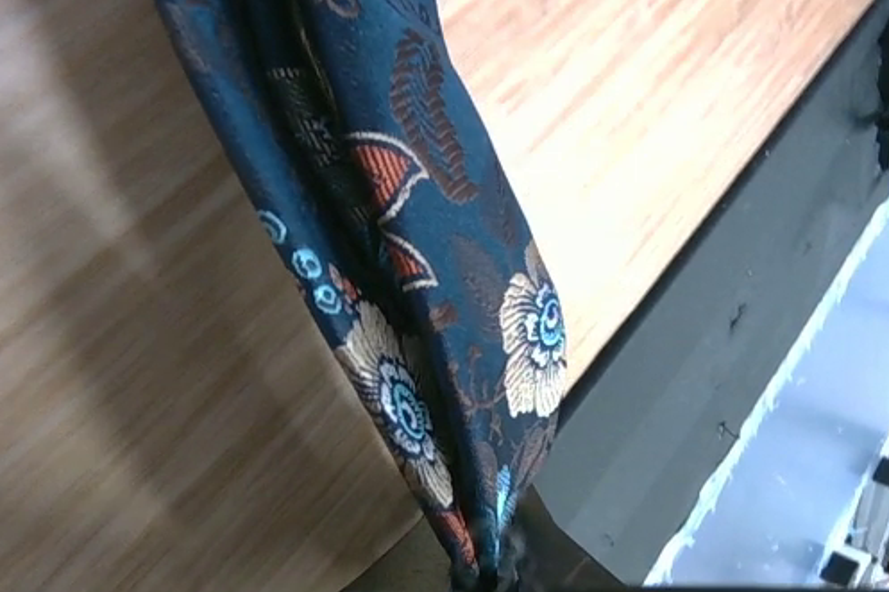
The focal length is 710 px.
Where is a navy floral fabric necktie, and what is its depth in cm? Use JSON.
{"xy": [335, 101], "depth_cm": 7.9}
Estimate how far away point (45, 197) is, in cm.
7.4
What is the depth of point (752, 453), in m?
0.309
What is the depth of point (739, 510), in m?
0.327
